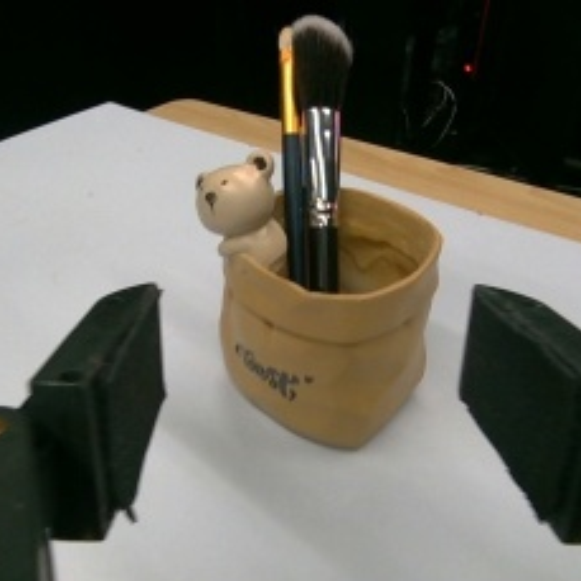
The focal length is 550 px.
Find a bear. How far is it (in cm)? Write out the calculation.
Location: (234, 189)
Edges: (201, 219), (273, 207)
Size in the image = √((273 - 201)² + (219 - 207)²) = 73 px
Physical size ≈ 2.5 cm
Distance from the camera = focal length · physical size / size in the image = 550 · 2.5 / 73 = 18.8 cm
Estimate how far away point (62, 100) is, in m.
1.052
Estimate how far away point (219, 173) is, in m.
0.185
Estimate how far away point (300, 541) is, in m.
0.188
